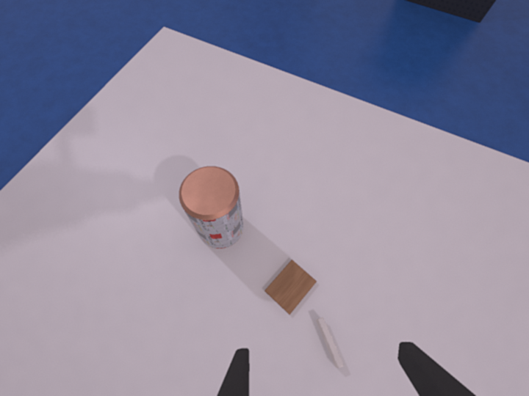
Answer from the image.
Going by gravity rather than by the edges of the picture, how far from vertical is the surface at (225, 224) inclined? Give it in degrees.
0 degrees
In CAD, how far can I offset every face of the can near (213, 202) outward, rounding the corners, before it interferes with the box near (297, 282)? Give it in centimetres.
7.4 cm
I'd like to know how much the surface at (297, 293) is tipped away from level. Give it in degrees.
0 degrees
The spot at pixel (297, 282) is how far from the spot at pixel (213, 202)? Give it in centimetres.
16.6 cm
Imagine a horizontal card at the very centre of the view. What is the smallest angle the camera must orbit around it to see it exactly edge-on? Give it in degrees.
65 degrees
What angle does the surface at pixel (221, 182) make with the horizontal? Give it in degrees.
0 degrees
